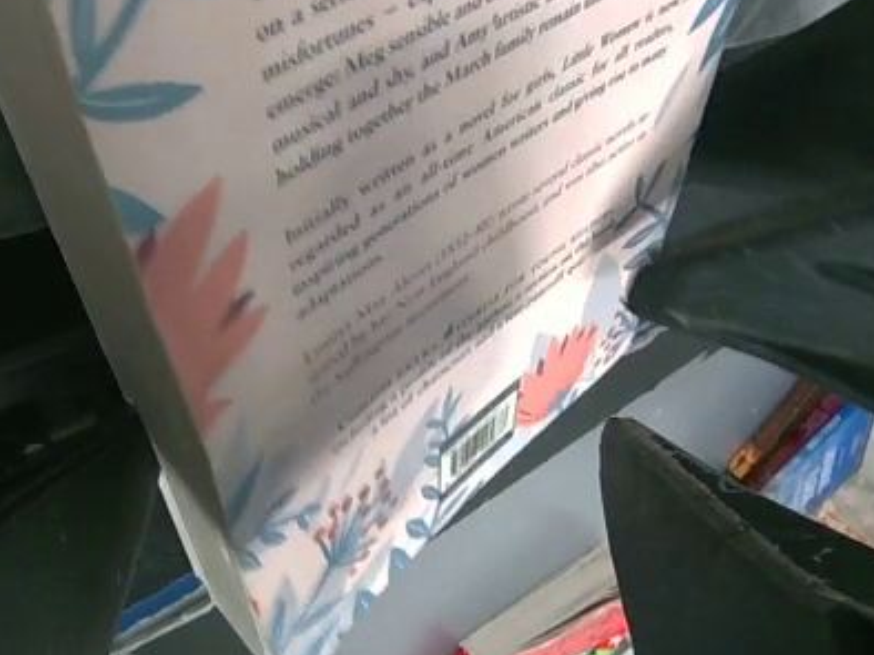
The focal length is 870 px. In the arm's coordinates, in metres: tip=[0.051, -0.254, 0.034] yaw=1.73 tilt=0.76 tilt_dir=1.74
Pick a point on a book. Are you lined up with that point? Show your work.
Book: at (349, 65)
Spot straight below the gripper: (368, 428)
Offset right in the image ≈ 0.003 m
Offset up in the image ≈ 0.068 m
Image right, in the arm's axes = (cos(yaw), sin(yaw)) = (cos(1.73), sin(1.73)) = (-0.159, 0.987)
Image up, in the arm's axes = (-sin(yaw), cos(yaw)) = (-0.987, -0.159)
Move = offset right * image right + offset up * image up = 0.003 * (-0.159, 0.987) + 0.068 * (-0.987, -0.159) = (-0.068, -0.008) m
Goal = tip + move = (0.051, -0.254) + (-0.068, -0.008) = (-0.017, -0.262) m
Length of the move = sqrt((-0.068)^2 + (-0.008)^2) = 0.068 m
Lined up (within 0.02 m)? 0.068 >= 0.02, so no
